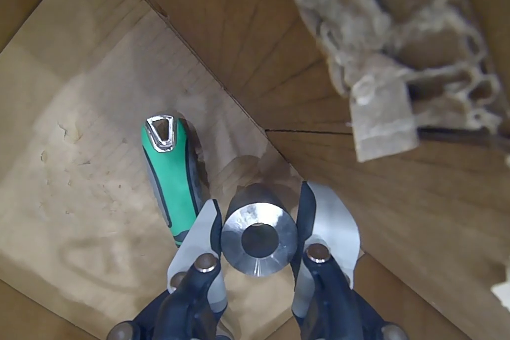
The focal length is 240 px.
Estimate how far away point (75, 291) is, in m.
0.179
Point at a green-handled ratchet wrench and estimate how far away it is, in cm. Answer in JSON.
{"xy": [171, 157], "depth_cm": 13.9}
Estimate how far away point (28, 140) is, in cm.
14.4
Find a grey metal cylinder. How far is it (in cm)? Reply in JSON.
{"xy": [259, 238], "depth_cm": 10.6}
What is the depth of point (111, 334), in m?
0.069
